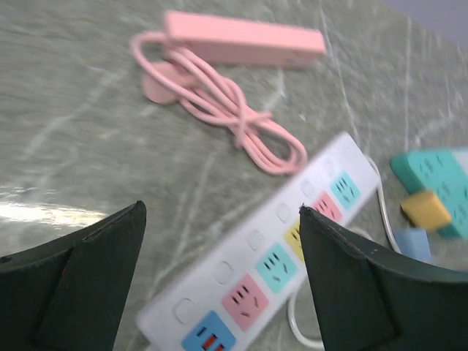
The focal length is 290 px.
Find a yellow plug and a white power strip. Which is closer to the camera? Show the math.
Yellow plug: pixel (423, 208), depth ≈ 37.3 cm
White power strip: pixel (216, 306), depth ≈ 22.8 cm
Compare the depths: 22.8 < 37.3
Closer to the camera: white power strip
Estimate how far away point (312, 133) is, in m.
0.363
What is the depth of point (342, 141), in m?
0.339
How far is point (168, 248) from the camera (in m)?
0.253
